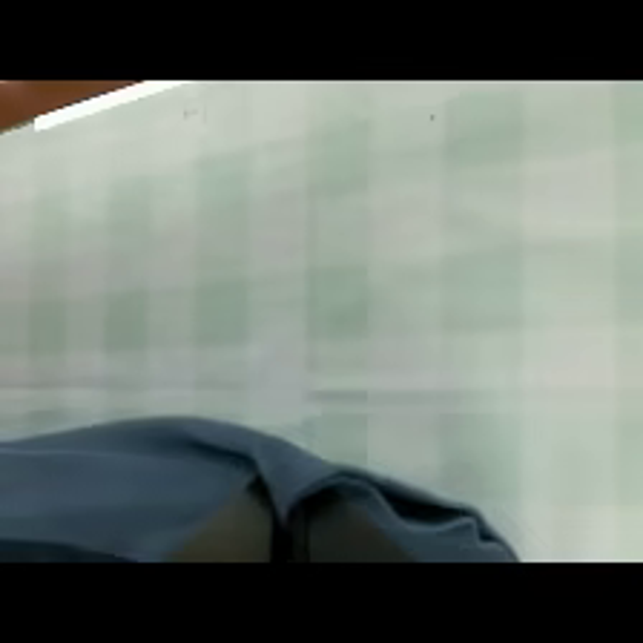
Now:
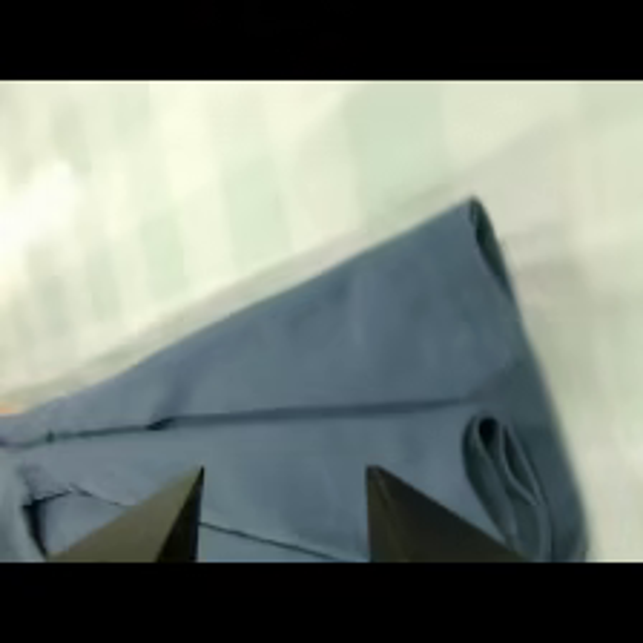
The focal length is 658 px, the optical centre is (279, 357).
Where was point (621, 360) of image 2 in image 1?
[619, 446]
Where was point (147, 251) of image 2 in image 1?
[202, 306]
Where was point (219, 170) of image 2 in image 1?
[310, 263]
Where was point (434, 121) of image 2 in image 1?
[516, 278]
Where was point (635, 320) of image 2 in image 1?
[632, 423]
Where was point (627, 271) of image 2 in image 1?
[632, 394]
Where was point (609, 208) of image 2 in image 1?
[627, 357]
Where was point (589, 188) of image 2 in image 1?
[617, 343]
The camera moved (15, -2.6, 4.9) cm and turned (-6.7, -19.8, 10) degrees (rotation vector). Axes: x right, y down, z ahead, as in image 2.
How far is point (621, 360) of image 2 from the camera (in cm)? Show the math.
Match in image 1: (619, 446)
Lens distortion: small
Without the rotation = (619, 446) rotated by (6.7, 19.8, -10) degrees = (992, 281)
Shift in x = 992 - 621 = 371 px
Pixels from centre = 992 - 279 = 713 px
Depth = (focal length * move right - pixels from centre * move ahead) / shift = (658 * 15 - 713 * 4.9) / 371 = (9870 - 3493.7) / 371 = 6376.3 / 371 = 17.2 cm
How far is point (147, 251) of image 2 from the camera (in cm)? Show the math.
Match in image 1: (202, 306)
Lens distortion: small
Without the rotation = (202, 306) rotated by (6.7, 19.8, -10) degrees = (417, 220)
Shift in x = 417 - 147 = 270 px
Pixels from centre = 417 - 279 = 138 px
Depth = (focal length * move right - pixels from centre * move ahead) / shift = (658 * 15 - 138 * 4.9) / 270 = (9870 - 676.2) / 270 = 9193.8 / 270 = 34.1 cm
